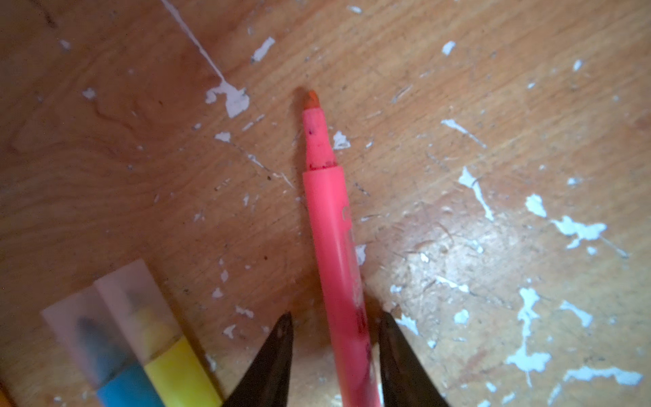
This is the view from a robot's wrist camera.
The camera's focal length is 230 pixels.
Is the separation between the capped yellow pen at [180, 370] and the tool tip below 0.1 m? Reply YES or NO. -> YES
